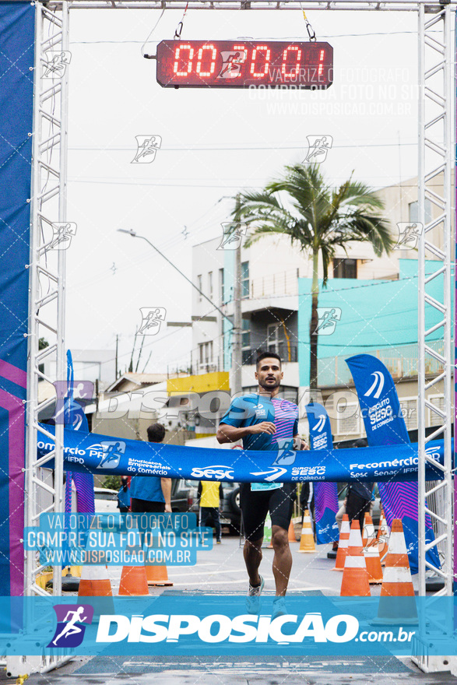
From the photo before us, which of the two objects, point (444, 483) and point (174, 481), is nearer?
point (444, 483)

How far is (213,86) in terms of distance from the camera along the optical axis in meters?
5.80

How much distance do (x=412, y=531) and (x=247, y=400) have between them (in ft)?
6.95

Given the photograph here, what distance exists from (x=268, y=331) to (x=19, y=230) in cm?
2805

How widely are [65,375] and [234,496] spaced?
1310 cm

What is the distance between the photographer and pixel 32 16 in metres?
5.61

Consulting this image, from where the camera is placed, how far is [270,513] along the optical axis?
611 centimetres

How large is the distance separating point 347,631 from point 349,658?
0.21 meters

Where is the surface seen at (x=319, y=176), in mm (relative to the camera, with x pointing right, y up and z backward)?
(2119, 3867, -18562)

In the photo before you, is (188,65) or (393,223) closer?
(188,65)

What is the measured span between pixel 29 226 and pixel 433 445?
335 centimetres

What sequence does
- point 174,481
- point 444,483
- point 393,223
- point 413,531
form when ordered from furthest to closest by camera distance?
point 393,223 → point 174,481 → point 413,531 → point 444,483

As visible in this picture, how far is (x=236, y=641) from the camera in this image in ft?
18.5

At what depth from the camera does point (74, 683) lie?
4.70m

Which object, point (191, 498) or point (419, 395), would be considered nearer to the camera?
point (419, 395)

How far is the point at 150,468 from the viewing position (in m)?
6.17

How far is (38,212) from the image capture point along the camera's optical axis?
18.0 feet

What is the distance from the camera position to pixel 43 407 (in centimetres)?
555

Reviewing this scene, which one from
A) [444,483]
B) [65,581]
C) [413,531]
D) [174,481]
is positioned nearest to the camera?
[444,483]

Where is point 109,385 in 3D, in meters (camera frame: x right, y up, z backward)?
(-6.34, -2.30, -42.50)

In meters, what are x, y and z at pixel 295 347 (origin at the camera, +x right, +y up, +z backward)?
(2.80, -0.21, -33.41)

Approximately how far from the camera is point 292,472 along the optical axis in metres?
6.08

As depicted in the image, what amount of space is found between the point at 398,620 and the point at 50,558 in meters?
2.74
